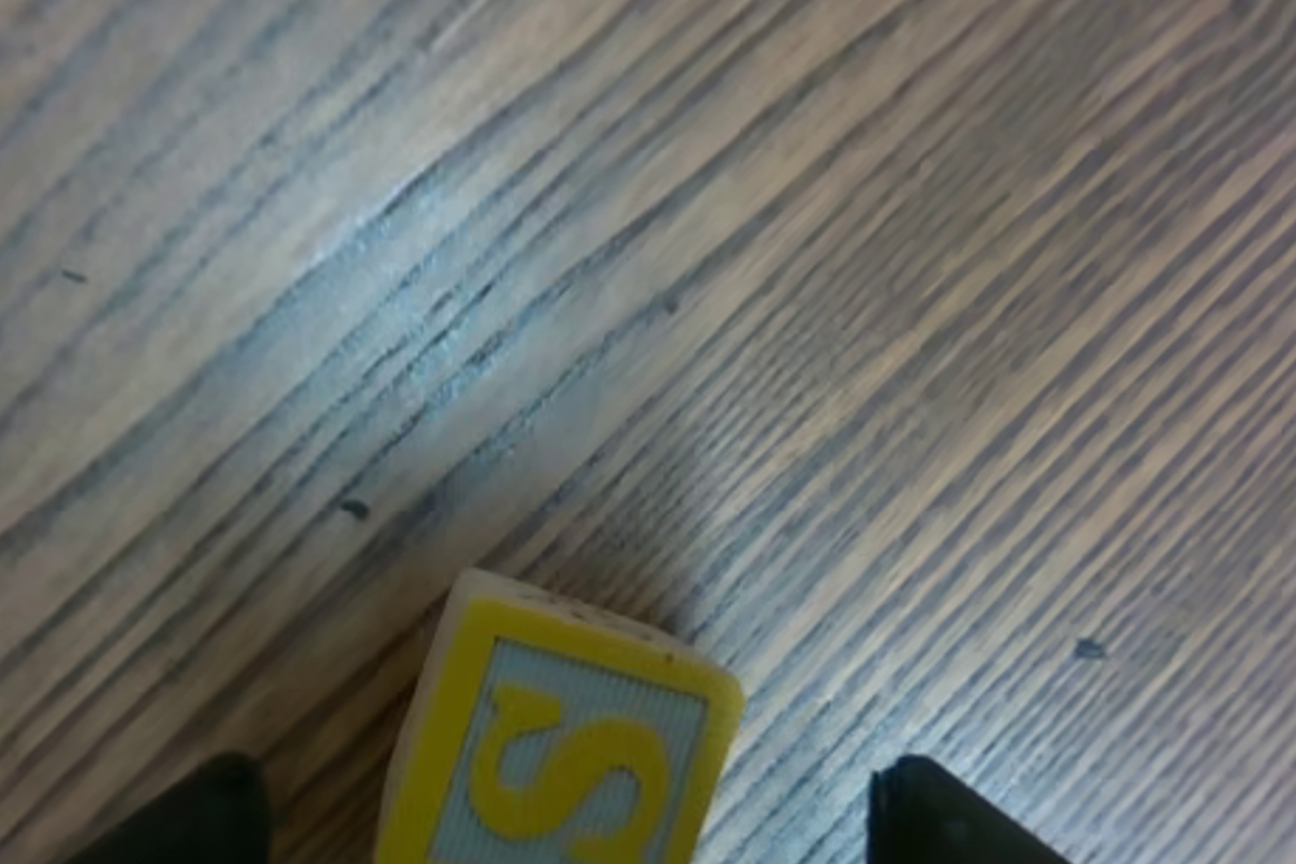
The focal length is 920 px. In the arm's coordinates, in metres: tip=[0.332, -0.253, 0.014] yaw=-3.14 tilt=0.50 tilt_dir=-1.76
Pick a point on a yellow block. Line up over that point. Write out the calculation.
Yellow block: pixel (568, 729)
Spot straight below the gripper: (553, 804)
Error right in the image ~ 0.001 m
Error up in the image ~ 0.009 m
Image right, in the arm's axes = (cos(yaw), sin(yaw)) = (cos(-3.14), sin(-3.14)) = (-1.000, -0.002)
Image up, in the arm's axes = (-sin(yaw), cos(yaw)) = (0.002, -1.000)
Move = error right * image right + error up * image up = 0.001 * (-1.000, -0.002) + 0.009 * (0.002, -1.000) = (-0.001, -0.009) m
Goal = tip + move = (0.332, -0.253) + (-0.001, -0.009) = (0.331, -0.262) m
Length of the move = sqrt((-0.001)**2 + (-0.009)**2) = 0.009 m
Lined up before moving (within 0.02 m)? 0.009 < 0.02, so yes
